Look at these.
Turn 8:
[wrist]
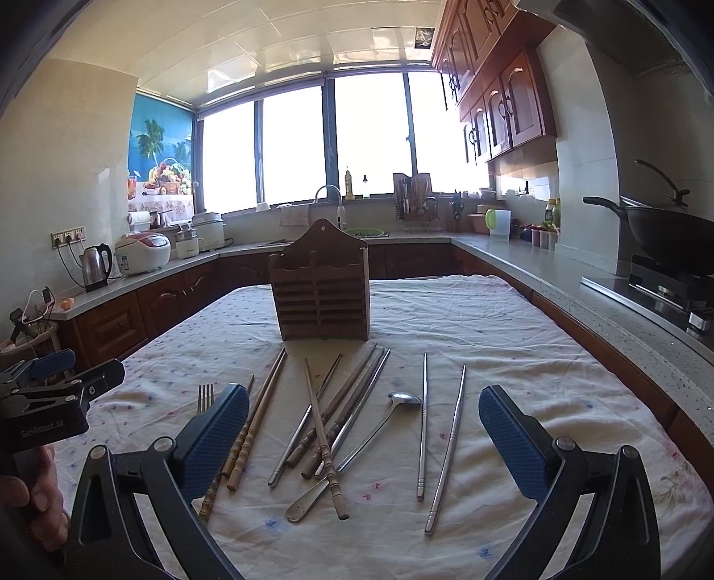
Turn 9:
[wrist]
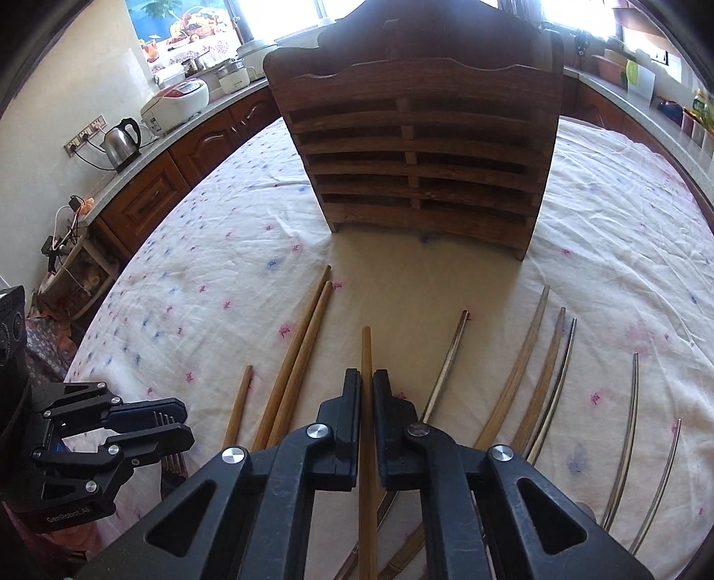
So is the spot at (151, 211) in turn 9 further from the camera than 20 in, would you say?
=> Yep.
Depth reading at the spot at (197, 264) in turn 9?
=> 8.5 in.
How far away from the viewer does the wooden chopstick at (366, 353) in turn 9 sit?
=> 5.1 in.
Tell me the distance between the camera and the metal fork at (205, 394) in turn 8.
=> 11.0 in.
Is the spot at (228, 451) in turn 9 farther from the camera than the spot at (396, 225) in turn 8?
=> Nope.
